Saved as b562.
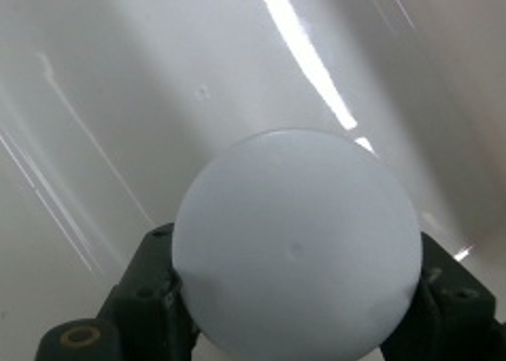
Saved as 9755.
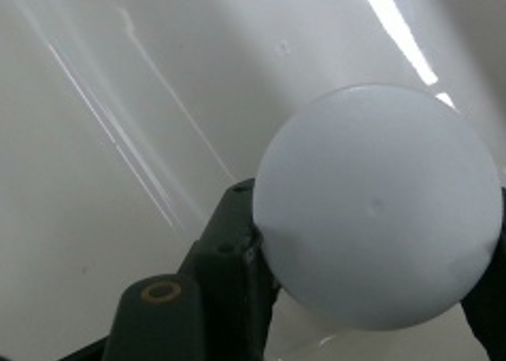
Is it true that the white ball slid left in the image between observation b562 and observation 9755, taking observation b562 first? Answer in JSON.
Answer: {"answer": "no"}
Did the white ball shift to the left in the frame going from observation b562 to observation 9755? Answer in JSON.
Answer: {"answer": "no"}
